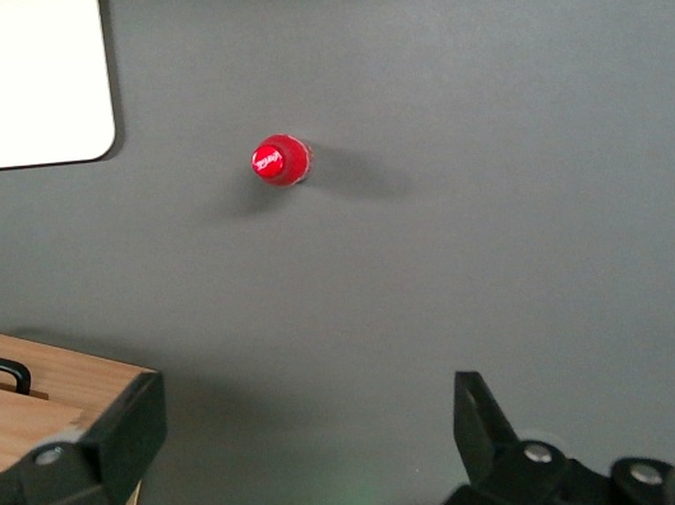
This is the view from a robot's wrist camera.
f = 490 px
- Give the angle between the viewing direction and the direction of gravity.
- 11°
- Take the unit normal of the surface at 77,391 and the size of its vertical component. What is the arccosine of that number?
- 86°
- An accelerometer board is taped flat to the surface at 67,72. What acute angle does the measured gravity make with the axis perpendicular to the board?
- 0°
